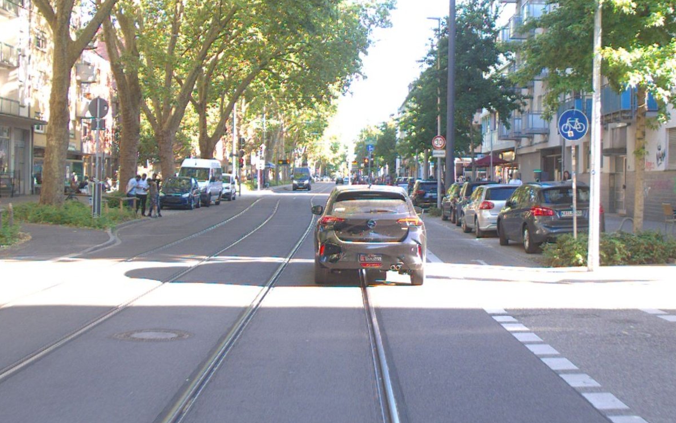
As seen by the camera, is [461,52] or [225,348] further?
[461,52]

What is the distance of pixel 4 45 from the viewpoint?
58.2 m

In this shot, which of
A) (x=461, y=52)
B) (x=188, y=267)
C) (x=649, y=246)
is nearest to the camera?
(x=188, y=267)

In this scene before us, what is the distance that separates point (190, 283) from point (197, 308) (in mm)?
2936

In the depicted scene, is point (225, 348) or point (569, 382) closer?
point (569, 382)

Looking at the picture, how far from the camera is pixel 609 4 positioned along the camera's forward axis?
658 inches

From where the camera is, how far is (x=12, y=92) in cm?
5857

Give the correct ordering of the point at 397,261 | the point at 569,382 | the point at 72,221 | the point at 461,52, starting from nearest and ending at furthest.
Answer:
1. the point at 569,382
2. the point at 397,261
3. the point at 72,221
4. the point at 461,52

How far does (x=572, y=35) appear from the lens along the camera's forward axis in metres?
17.4

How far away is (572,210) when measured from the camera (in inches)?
806

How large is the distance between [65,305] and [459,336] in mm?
5059

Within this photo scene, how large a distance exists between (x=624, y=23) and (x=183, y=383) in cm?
1289

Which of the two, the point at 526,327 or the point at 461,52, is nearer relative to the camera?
the point at 526,327

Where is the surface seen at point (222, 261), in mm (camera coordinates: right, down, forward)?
(-2217, 900, 17763)

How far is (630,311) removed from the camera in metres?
10.9

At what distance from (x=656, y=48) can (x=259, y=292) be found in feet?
27.3

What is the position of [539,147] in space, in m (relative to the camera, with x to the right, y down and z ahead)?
(11.47, -3.45, 51.57)

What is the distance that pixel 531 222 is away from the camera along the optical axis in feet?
68.3

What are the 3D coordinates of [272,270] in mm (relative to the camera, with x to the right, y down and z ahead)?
(-1137, 965, 16070)

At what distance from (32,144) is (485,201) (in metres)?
43.5

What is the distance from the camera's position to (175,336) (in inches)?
363

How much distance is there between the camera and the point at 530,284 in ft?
46.1

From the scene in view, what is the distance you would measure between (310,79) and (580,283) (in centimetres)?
5794
